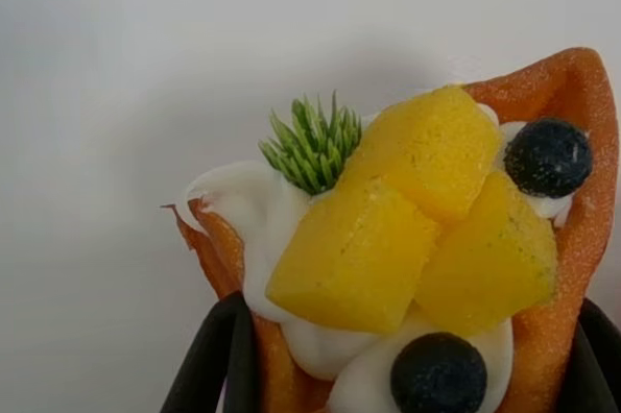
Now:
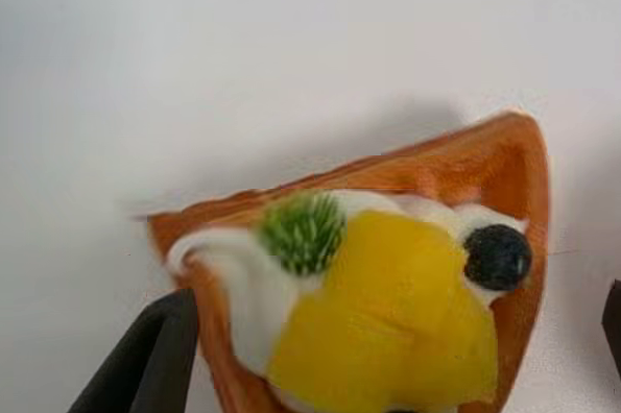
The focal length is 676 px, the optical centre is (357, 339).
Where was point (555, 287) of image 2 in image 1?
hidden
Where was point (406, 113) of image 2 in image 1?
hidden
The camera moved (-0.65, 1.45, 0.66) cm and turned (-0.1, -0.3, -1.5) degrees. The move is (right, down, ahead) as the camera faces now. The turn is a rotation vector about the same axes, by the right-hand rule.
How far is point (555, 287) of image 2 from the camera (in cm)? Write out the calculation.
Match in image 1: hidden, so can't triangulate
Estimated depth ≈ 17.3 cm
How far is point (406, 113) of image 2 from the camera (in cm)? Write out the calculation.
Match in image 1: hidden, so can't triangulate
Estimated depth ≈ 16.9 cm
